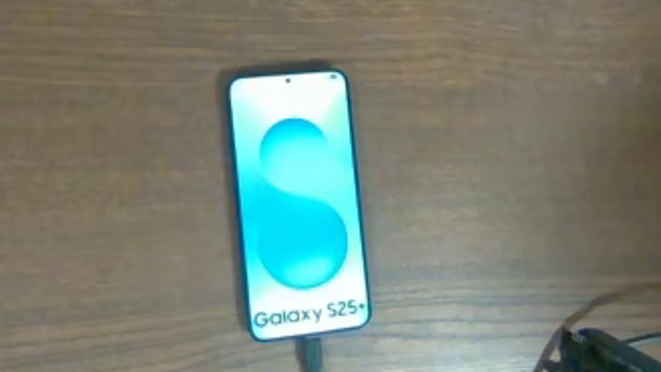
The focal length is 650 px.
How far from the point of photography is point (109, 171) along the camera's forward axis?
14.67 inches

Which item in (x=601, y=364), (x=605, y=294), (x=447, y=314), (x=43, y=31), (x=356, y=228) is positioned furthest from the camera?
(x=605, y=294)

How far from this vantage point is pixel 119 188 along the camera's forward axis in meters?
0.375

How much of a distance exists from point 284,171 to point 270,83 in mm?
54

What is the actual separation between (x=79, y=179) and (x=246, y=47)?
0.419ft

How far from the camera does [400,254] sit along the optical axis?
425 millimetres

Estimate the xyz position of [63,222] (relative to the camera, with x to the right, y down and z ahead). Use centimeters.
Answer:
(-15.4, 2.1, 36.6)

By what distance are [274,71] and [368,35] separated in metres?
0.067

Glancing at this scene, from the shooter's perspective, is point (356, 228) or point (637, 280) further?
point (637, 280)

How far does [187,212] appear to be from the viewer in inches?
15.20

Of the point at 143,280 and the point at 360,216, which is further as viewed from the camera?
the point at 360,216

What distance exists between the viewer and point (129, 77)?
1.230 ft

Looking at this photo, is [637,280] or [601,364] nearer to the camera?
[601,364]

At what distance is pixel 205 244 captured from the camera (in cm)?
39.0

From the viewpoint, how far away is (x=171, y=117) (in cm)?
38.2

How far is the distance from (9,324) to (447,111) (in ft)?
0.971

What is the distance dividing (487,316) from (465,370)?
37 mm

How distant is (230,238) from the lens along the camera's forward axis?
1.291 feet

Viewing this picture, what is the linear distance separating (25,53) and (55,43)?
1.8cm

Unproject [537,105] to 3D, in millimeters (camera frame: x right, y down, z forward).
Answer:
(138, -55, 452)

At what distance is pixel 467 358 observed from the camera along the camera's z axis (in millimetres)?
439

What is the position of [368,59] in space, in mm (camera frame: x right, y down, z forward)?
(24, -81, 417)

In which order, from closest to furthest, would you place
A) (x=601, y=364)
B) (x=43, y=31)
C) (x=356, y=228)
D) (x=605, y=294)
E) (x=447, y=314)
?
(x=601, y=364)
(x=43, y=31)
(x=356, y=228)
(x=447, y=314)
(x=605, y=294)
